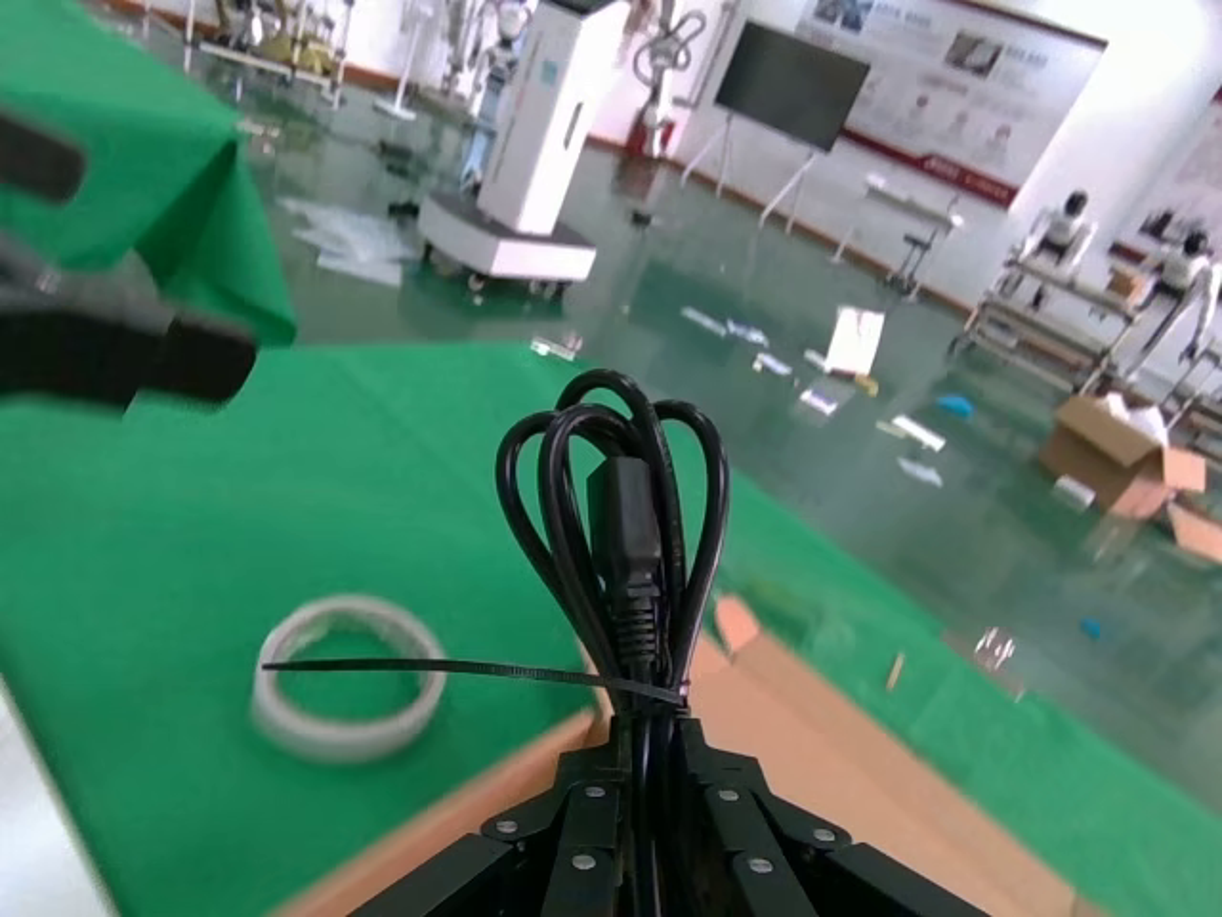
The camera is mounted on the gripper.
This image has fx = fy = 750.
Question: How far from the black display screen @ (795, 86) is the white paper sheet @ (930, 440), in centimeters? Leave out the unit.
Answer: 419.5

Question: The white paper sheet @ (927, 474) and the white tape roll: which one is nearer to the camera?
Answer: white tape roll

